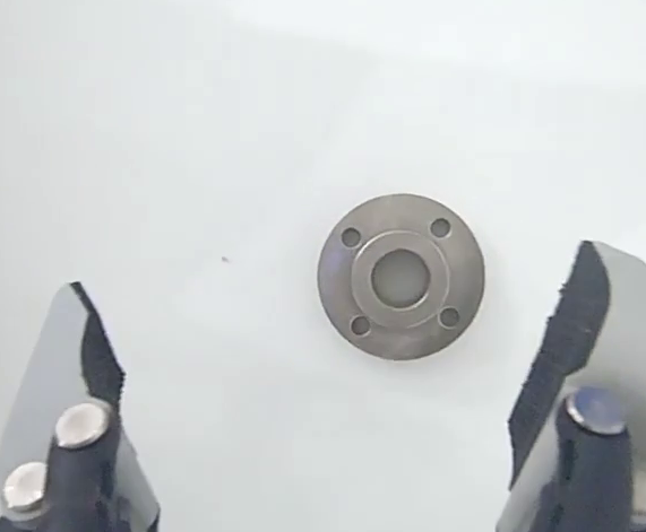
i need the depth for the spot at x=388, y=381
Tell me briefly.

The distance from the camera to the spot at x=388, y=381 is 19.0 centimetres.

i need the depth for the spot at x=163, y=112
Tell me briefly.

The distance from the camera to the spot at x=163, y=112 is 19.7 centimetres.

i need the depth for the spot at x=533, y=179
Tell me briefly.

The distance from the camera to the spot at x=533, y=179 is 17.9 centimetres.

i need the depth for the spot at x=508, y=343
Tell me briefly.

The distance from the camera to the spot at x=508, y=343 is 18.3 centimetres.

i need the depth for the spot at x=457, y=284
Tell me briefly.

The distance from the camera to the spot at x=457, y=284 is 17.3 centimetres.

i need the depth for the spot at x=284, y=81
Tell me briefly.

The distance from the camera to the spot at x=284, y=81 is 19.0 centimetres.

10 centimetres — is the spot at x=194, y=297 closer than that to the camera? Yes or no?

no

